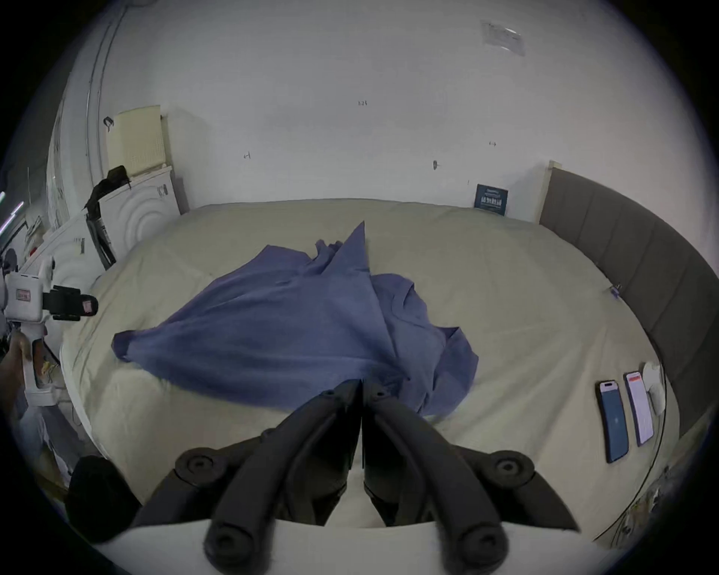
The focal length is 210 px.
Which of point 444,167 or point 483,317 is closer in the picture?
point 483,317

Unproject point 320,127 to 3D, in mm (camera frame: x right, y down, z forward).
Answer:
(-182, -749, 803)

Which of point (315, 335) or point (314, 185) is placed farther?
point (314, 185)

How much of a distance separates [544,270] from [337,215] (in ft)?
2.22

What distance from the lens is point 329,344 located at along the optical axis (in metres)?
0.26

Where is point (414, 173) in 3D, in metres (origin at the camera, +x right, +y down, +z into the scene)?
(0.256, -0.532, 0.881)

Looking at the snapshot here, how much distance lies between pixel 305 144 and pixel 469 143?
77.4 cm

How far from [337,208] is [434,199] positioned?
0.48m

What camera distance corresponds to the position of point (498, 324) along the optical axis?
301 millimetres

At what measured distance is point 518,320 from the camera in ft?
1.00

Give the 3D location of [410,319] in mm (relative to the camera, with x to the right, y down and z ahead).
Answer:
(71, 44, 293)

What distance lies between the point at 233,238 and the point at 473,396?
71.6 centimetres

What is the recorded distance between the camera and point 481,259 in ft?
1.50

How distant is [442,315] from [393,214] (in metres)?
0.51

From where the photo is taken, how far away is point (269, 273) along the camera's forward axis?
38.6 cm

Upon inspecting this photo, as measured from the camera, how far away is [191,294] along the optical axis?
1.195 ft

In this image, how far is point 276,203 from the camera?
956 mm

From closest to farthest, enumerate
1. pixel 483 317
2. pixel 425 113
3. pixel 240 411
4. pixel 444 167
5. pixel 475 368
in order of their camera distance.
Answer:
pixel 240 411
pixel 475 368
pixel 483 317
pixel 425 113
pixel 444 167

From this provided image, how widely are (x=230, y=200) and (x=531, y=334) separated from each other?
148.5cm

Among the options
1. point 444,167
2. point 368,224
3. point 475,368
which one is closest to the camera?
point 475,368

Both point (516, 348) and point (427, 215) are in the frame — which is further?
point (427, 215)

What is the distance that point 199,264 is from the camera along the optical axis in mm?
463

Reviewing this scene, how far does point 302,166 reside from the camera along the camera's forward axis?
93.0 cm
